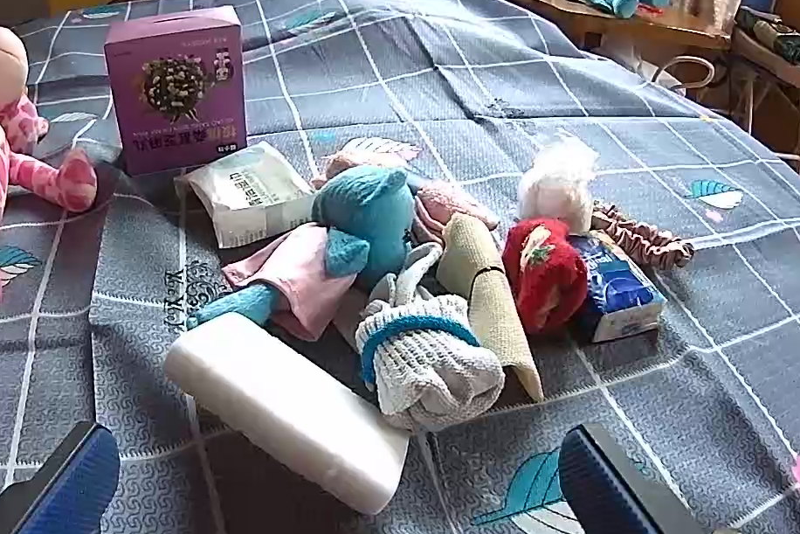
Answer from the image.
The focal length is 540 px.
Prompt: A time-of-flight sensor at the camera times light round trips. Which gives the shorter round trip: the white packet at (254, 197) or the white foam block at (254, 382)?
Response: the white foam block

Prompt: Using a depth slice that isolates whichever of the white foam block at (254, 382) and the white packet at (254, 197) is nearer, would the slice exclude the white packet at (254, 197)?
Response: yes

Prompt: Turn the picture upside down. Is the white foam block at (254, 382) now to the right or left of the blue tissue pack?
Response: right

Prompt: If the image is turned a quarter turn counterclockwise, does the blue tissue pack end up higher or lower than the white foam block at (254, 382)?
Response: higher

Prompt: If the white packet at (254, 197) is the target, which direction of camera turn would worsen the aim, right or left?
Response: right

